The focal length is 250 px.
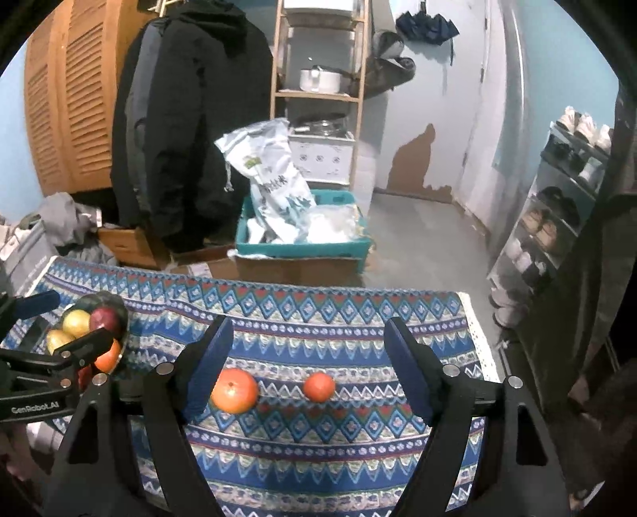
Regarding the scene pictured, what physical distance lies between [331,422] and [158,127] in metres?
0.742

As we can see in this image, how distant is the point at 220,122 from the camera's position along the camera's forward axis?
0.572m

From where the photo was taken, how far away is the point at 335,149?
74.8cm

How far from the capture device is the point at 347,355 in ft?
1.243

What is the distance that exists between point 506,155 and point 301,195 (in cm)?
143.2

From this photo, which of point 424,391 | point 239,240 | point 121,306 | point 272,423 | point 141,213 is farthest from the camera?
point 141,213

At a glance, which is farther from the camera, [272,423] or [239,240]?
[239,240]

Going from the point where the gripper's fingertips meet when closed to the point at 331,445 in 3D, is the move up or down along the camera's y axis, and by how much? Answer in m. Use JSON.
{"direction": "down", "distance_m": 0.220}

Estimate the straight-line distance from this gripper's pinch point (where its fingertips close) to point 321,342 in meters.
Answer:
0.287

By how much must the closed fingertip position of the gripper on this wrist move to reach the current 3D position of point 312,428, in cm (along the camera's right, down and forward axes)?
(0.5, 20.4, 15.4)

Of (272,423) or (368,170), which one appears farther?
(368,170)

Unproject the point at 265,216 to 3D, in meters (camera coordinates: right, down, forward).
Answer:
(-0.117, -0.113, 0.659)

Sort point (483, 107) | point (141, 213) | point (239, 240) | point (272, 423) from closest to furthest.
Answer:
point (272, 423) → point (239, 240) → point (141, 213) → point (483, 107)

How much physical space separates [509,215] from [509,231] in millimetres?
92

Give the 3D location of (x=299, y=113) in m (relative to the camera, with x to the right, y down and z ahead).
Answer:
(-0.039, -0.607, 0.913)

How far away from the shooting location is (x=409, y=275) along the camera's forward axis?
1063mm

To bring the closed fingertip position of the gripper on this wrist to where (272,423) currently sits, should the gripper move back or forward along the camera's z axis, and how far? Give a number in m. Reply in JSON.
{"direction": "forward", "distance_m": 0.156}

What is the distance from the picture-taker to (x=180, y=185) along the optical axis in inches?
24.73

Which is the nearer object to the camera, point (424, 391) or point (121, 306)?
point (424, 391)

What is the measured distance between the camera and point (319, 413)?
30.4cm

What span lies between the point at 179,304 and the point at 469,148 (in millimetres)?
1943

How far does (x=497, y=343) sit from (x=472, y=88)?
1589mm

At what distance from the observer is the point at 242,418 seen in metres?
0.285

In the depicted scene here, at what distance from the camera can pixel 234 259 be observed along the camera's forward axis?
629 mm

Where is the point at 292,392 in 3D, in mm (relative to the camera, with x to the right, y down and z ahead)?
(-23, 202, 327)

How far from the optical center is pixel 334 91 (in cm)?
70.0

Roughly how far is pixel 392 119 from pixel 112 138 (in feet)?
5.008
